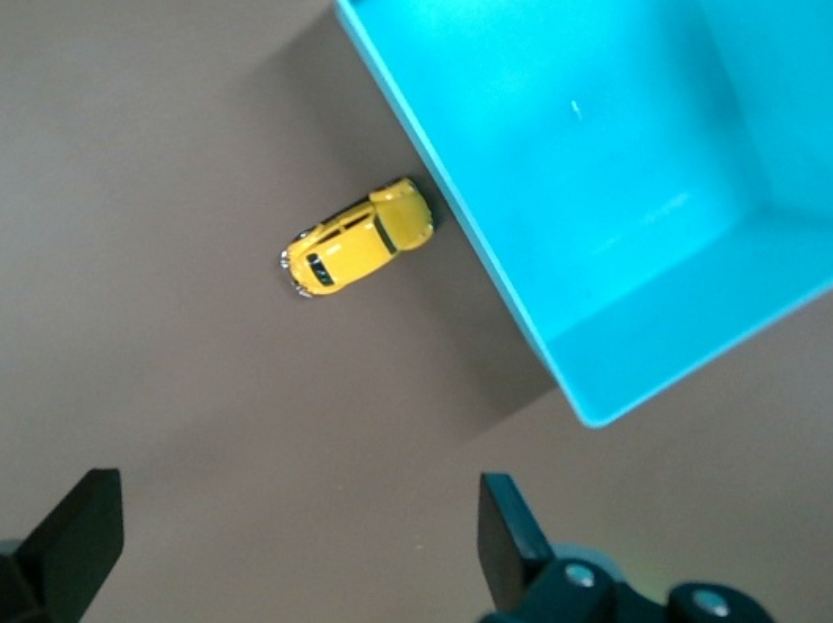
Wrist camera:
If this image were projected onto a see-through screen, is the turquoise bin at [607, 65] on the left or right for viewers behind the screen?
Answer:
left
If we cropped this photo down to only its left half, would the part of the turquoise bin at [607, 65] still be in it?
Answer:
no
